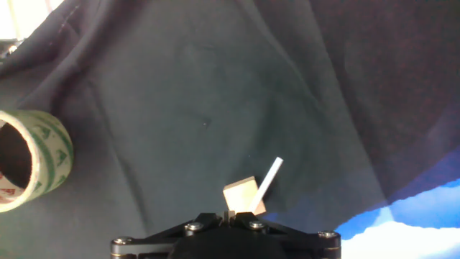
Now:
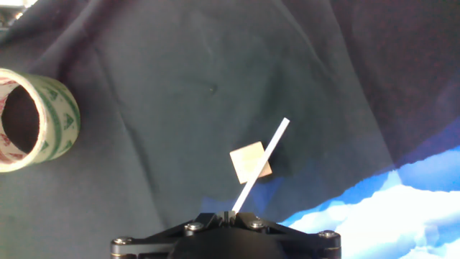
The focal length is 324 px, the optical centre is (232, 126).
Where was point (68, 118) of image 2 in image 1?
[61, 154]
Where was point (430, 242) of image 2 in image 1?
out of view
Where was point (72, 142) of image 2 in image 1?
[65, 176]
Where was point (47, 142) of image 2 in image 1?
[39, 182]
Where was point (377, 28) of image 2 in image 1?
[369, 64]
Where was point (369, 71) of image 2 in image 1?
[361, 107]
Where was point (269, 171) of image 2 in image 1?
[263, 210]
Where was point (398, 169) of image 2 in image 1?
[390, 205]
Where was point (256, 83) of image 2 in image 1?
[249, 118]
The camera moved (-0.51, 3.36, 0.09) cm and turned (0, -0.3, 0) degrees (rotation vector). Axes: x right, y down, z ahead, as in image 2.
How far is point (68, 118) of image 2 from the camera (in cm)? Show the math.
In image 1: (61, 154)
Lens distortion: small
With the camera's turn undone = (61, 154) rotated by (0, 0.3, 0) degrees = (63, 154)
Parallax in y = 154 - 118 = 36 px
Pixels from centre = 154 - 126 = 28 px
Depth = (focal length * move down - pixels from centre * move ahead) / parallax = (324 * 3.36 - 28 * 0.09) / 36 = (1088.64 - 2.52) / 36 = 1086.12 / 36 = 30.2 cm
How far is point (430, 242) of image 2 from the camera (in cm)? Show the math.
In image 1: out of view, so can't triangulate
Estimated depth: about 29.4 cm
